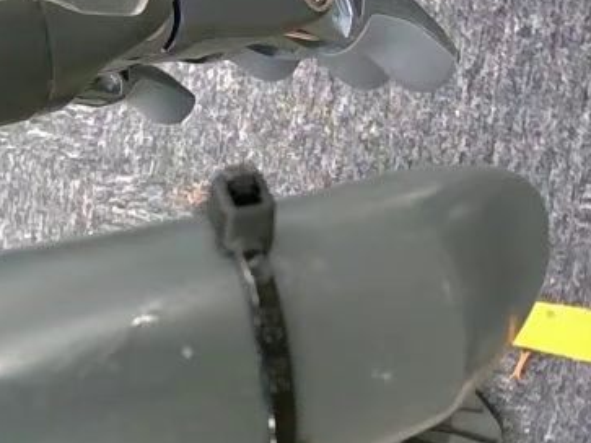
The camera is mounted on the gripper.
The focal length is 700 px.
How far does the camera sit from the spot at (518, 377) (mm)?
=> 635mm
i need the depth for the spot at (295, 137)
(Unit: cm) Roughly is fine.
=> 70cm
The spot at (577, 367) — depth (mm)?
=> 616mm
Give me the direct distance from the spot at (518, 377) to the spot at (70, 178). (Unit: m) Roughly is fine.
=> 0.53m
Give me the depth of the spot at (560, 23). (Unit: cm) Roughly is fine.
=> 61cm
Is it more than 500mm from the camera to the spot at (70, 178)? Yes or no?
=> Yes
